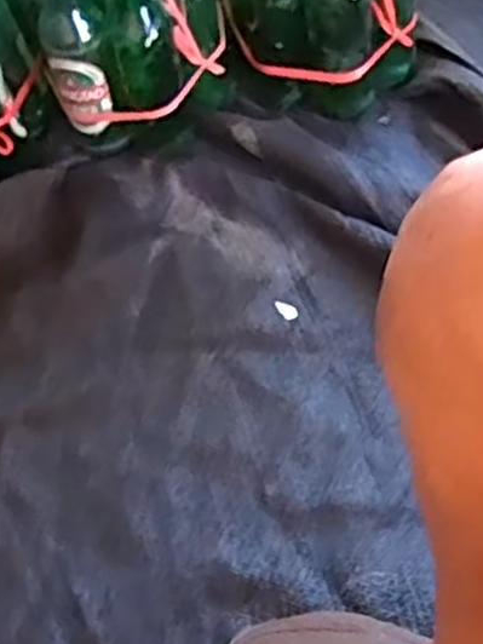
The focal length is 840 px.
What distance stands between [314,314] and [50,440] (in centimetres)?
30.1

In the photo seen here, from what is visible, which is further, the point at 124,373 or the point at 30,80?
the point at 30,80

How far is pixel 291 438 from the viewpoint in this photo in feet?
2.68

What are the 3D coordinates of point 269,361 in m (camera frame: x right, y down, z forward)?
(0.030, 0.042, 0.865)

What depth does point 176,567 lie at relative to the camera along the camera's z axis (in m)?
0.76

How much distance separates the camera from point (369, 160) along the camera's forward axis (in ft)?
3.10

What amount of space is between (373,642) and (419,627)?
0.208ft

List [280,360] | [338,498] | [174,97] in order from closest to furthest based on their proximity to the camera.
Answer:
[338,498], [280,360], [174,97]

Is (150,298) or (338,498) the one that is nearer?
(338,498)

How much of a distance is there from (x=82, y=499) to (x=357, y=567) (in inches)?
10.92

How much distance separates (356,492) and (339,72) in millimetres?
472

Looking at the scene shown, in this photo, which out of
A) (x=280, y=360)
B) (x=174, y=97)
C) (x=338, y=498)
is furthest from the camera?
(x=174, y=97)

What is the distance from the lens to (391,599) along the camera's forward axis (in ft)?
2.36

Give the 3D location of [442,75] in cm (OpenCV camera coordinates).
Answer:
(23.4, -28.1, 100.1)

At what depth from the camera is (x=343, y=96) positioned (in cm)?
101.1

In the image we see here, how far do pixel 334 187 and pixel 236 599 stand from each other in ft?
1.48

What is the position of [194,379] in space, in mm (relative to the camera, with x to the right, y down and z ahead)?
(-48, 61, 872)

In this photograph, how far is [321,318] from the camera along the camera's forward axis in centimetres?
88.9

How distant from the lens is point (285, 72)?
38.78 inches

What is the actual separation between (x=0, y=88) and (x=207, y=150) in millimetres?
231

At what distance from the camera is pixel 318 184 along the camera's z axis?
938mm

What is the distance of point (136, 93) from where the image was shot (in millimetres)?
962

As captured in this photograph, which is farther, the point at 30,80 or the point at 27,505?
the point at 30,80
